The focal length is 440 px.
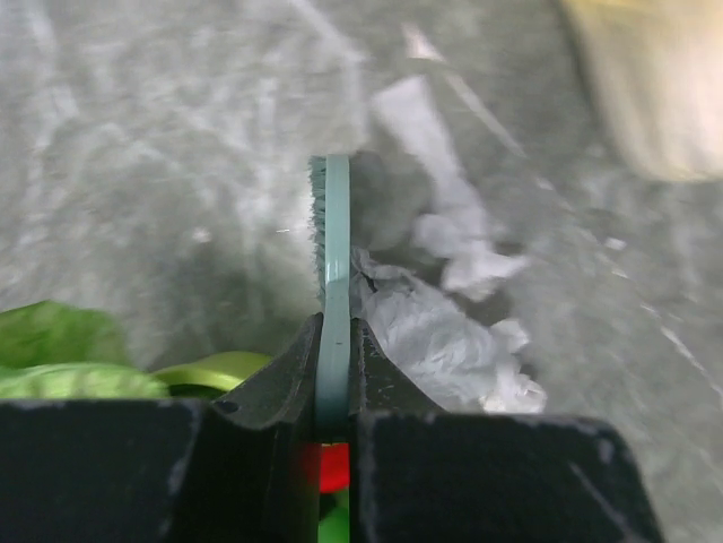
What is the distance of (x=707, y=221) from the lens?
0.25m

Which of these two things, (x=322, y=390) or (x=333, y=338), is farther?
(x=333, y=338)

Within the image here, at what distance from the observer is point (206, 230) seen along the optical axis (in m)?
0.29

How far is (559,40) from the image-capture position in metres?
0.24

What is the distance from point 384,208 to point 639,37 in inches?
5.82

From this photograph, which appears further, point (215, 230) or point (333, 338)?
point (215, 230)

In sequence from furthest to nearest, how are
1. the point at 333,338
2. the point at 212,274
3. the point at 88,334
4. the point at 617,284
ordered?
the point at 212,274 → the point at 617,284 → the point at 88,334 → the point at 333,338

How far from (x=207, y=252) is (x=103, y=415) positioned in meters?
0.27

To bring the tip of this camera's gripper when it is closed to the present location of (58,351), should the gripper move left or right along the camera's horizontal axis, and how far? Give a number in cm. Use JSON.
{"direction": "left", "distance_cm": 11.8}

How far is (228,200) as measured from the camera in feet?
0.93

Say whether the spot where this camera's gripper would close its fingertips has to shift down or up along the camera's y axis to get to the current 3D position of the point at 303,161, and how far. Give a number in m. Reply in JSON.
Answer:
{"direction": "up", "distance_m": 0.087}

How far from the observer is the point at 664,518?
30.8 centimetres

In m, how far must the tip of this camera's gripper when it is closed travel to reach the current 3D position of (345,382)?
0.06

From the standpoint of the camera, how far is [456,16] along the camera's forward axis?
9.42 inches

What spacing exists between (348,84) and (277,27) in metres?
0.05

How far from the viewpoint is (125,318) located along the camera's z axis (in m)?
0.32

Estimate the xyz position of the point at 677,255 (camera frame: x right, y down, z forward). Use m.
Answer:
(0.188, -0.011, 0.259)

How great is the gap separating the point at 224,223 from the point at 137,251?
0.221ft

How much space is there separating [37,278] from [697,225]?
1.422 feet

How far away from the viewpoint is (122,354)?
0.19 m

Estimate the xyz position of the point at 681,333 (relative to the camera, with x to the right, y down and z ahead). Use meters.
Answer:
(0.200, 0.036, 0.271)

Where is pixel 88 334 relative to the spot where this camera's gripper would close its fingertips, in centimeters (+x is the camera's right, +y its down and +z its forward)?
(-11.1, 0.8, 3.9)

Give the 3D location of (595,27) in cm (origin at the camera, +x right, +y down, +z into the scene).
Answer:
(10.4, -10.8, 19.2)

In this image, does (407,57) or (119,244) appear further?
(119,244)

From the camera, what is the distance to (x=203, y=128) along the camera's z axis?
10.71 inches

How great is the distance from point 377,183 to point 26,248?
0.25m

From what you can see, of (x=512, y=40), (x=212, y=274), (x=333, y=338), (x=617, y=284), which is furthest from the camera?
(x=212, y=274)
